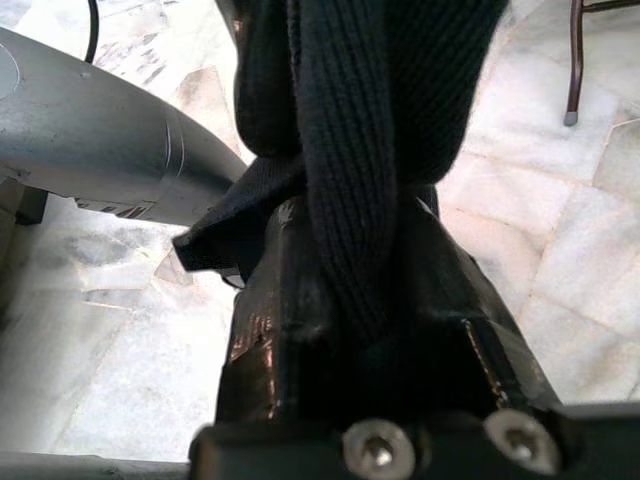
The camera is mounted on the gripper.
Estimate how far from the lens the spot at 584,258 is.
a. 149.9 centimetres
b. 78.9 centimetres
b
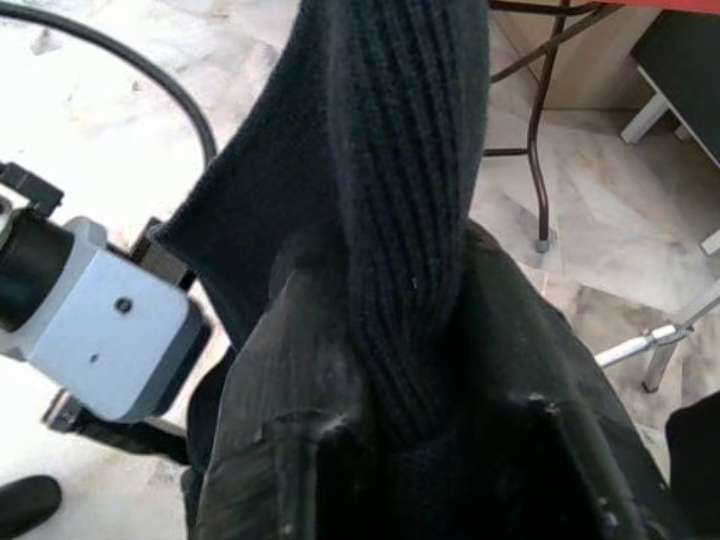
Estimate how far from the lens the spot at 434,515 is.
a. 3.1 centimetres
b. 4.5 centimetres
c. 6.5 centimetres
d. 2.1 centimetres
c
